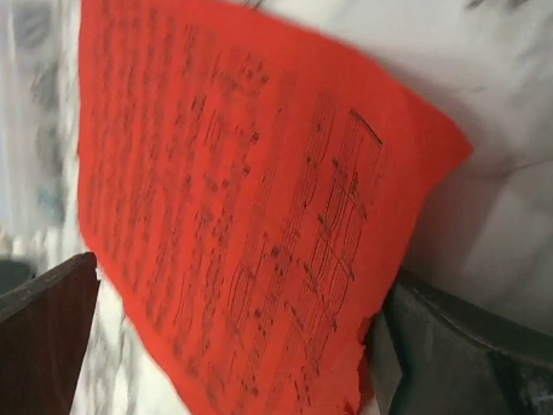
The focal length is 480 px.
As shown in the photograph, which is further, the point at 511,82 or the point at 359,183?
the point at 359,183

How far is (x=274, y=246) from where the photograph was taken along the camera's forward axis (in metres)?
0.19

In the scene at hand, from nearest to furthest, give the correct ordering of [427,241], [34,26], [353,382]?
[427,241], [353,382], [34,26]

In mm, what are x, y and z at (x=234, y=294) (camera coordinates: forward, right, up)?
(215, -19, -40)

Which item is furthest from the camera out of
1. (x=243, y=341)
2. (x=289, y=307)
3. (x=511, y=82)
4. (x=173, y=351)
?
(x=173, y=351)

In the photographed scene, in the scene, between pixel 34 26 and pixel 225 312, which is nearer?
pixel 225 312

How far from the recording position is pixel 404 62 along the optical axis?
0.13m

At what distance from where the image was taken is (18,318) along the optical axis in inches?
3.74

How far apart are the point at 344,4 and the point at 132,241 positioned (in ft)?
0.69

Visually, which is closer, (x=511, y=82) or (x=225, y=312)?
(x=511, y=82)

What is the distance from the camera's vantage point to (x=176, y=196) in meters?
0.25

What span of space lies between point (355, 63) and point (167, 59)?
12.1 centimetres

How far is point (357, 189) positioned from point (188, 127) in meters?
0.11

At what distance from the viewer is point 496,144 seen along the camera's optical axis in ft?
0.39

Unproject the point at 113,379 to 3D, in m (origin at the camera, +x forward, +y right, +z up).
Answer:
(0.368, -0.129, -0.136)

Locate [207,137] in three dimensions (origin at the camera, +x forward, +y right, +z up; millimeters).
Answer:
(214, -31, 32)

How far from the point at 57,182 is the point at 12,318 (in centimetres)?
34.3

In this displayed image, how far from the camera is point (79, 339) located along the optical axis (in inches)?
5.06

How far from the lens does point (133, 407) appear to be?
1.116 feet

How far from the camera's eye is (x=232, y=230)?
8.21 inches

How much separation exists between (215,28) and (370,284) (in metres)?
0.12

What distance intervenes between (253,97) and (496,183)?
0.10 m

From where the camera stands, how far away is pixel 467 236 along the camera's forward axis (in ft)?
0.42
